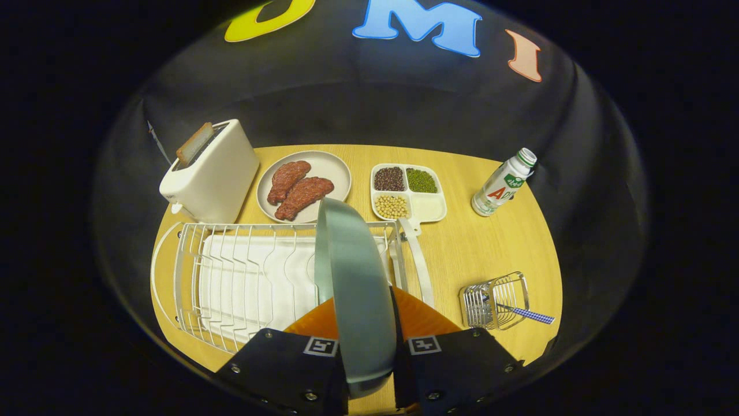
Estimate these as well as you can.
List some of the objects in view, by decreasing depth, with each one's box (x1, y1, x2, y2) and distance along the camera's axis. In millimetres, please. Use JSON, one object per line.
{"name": "round white plate", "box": [257, 151, 352, 224], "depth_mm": 412}
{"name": "brown meat piece", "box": [267, 160, 311, 205], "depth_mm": 374}
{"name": "white divided dish", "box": [370, 164, 447, 235], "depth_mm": 366}
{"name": "brown meat piece", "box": [275, 177, 334, 221], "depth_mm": 354}
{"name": "white green bottle", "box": [471, 148, 537, 217], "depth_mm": 294}
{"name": "metal wire basket", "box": [460, 271, 529, 330], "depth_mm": 224}

